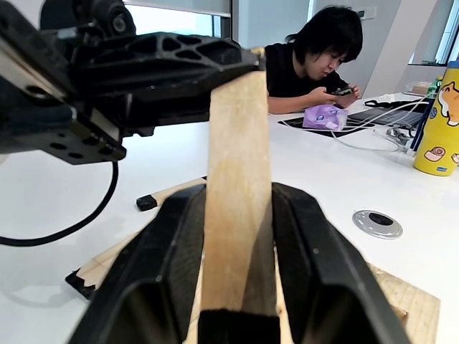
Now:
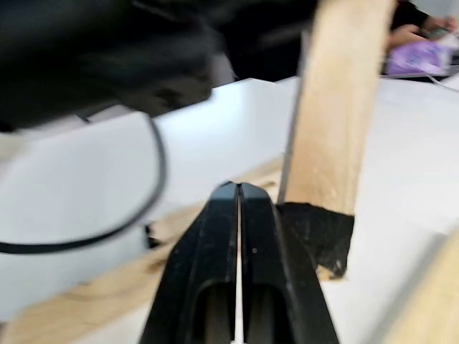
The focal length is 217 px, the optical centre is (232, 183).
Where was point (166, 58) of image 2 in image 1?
moved
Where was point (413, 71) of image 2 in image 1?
[319, 126]
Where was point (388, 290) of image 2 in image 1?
hidden
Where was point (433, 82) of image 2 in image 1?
[333, 136]
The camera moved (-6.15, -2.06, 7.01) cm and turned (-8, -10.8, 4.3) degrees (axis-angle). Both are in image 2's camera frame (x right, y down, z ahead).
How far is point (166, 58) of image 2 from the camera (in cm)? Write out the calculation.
In image 1: it moved, so can't triangulate
Depth by eye ≈ 6.2 cm
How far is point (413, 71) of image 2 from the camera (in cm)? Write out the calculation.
In image 1: (319, 126)
Lens distortion: small
With the camera's turn undone = (319, 126) rotated by (8, 10.8, -4.3) degrees = (371, 75)
Shift in x = 371 − 413 = -42 px
Pixels from centre = 371 − 232 = 139 px
Depth = (focal length × move right − pixels from centre × move ahead) / shift = (217 × (-6.15) − 139 × 7.01) / (-42) = (-1334.55 − 974.39) / (-42) = -2308.94 / (-42) = 55.0 cm
